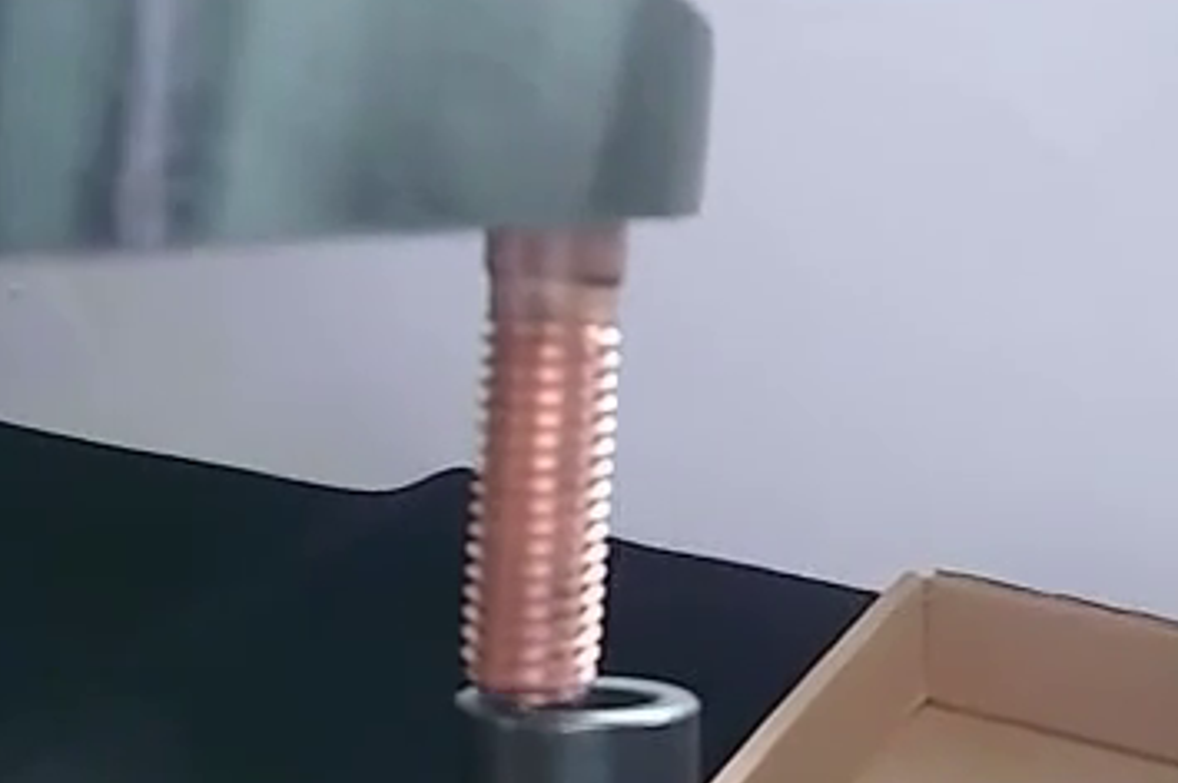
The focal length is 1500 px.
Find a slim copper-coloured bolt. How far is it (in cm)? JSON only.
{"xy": [539, 509], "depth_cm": 11.7}
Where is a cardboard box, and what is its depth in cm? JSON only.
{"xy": [1003, 705], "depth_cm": 40.9}
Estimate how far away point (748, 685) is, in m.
0.436
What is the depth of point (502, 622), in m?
0.121
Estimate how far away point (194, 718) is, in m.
0.422
